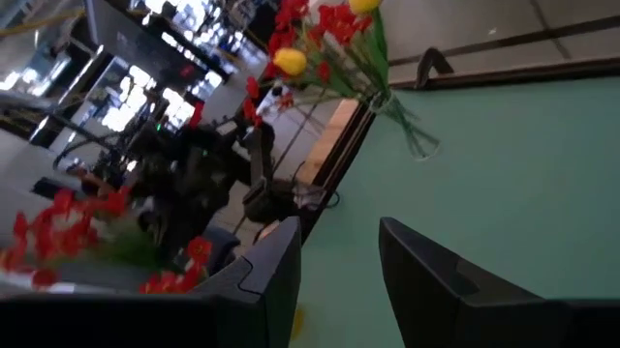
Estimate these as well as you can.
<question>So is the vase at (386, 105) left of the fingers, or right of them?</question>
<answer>right</answer>
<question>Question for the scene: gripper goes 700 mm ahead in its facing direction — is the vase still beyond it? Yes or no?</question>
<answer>No</answer>
